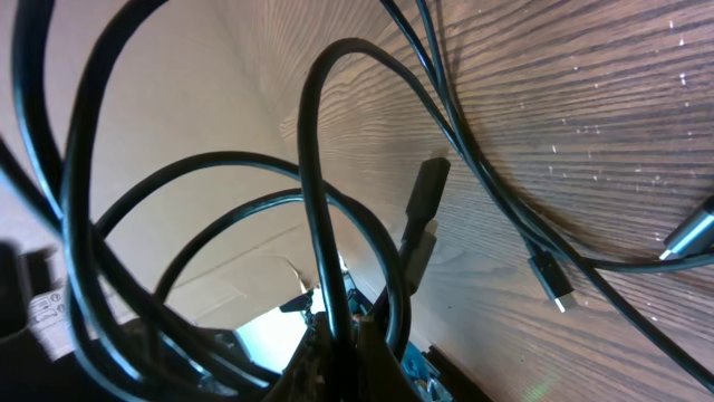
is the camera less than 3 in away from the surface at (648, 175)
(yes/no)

No

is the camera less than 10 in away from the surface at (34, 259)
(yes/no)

Yes

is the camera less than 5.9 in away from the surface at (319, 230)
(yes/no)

Yes

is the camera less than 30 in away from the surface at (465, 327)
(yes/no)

Yes

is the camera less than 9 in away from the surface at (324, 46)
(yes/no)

No

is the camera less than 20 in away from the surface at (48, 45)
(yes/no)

No

